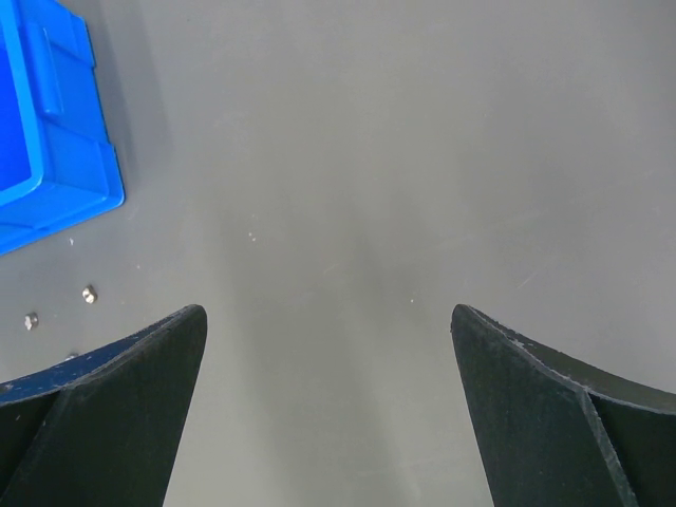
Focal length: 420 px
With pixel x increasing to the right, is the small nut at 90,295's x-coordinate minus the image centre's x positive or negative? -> negative
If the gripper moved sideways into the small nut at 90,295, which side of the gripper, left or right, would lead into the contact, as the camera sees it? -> left
